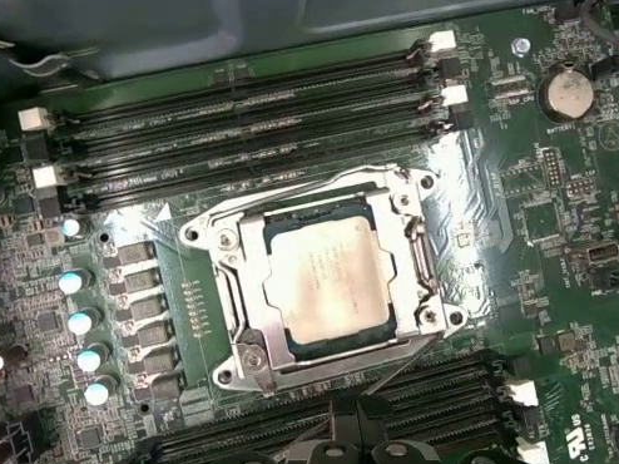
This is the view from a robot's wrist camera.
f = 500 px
Input: camera distance: pixel (40, 205) less than the coin battery?
Output: yes
